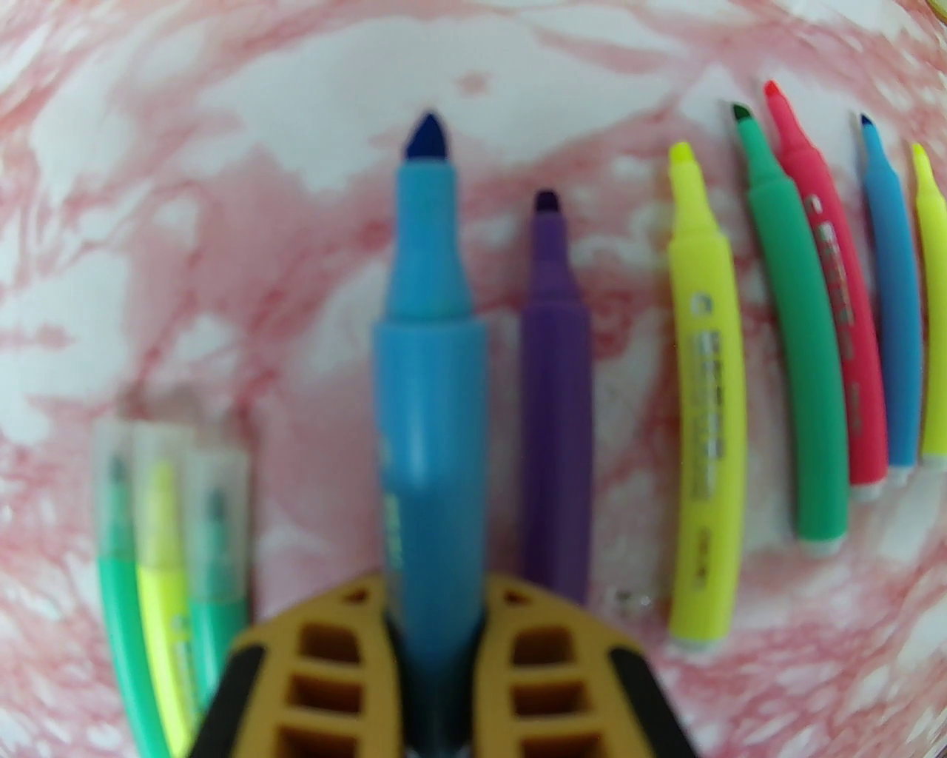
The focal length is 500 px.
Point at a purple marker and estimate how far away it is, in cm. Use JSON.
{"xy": [555, 415], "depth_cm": 9.4}
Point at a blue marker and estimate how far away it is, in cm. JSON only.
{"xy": [429, 356], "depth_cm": 5.7}
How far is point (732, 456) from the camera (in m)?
0.089
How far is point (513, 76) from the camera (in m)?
0.113
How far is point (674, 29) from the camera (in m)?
0.113
